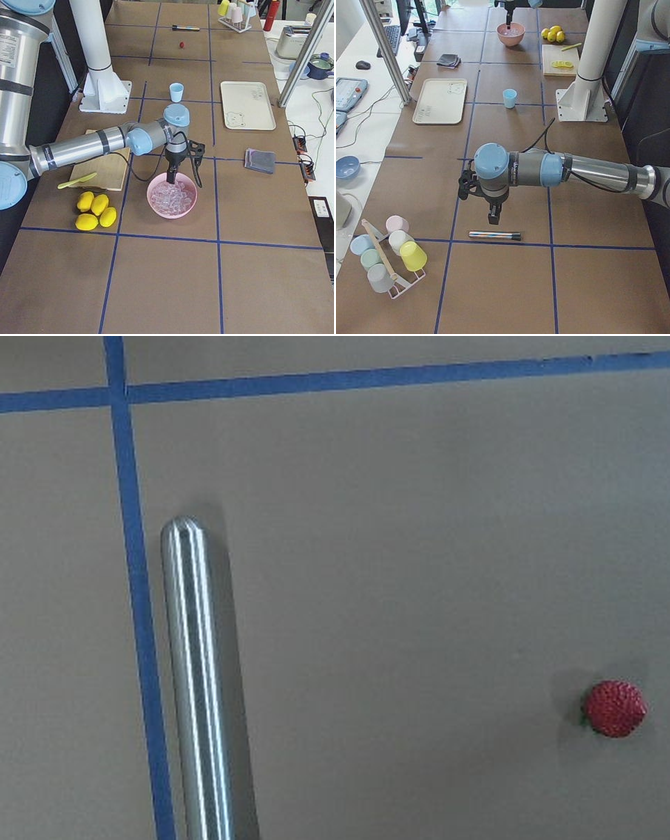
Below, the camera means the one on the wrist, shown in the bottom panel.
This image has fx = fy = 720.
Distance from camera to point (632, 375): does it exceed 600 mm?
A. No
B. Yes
A. No
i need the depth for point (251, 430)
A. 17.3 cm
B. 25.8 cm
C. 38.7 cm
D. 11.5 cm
C. 38.7 cm
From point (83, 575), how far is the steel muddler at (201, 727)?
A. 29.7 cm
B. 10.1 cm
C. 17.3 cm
B. 10.1 cm
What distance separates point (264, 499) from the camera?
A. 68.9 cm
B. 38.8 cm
B. 38.8 cm
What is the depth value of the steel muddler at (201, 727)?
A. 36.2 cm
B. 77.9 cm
A. 36.2 cm
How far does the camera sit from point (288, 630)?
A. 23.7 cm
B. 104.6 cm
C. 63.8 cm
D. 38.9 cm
D. 38.9 cm
